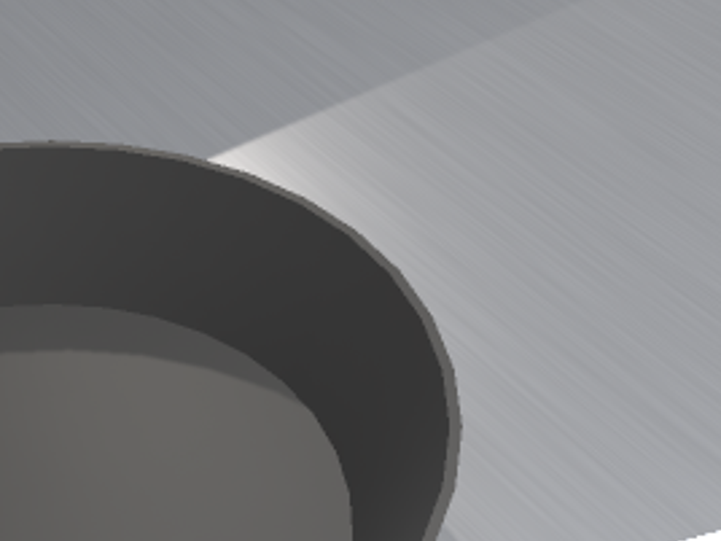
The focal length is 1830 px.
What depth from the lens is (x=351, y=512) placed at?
0.478 metres

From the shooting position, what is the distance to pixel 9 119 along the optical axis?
2.067 feet

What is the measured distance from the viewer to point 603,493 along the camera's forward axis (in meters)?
0.488

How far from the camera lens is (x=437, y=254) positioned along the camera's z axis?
56.9cm

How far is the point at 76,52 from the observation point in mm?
663

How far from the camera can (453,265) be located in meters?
0.564

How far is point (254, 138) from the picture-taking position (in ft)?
2.030
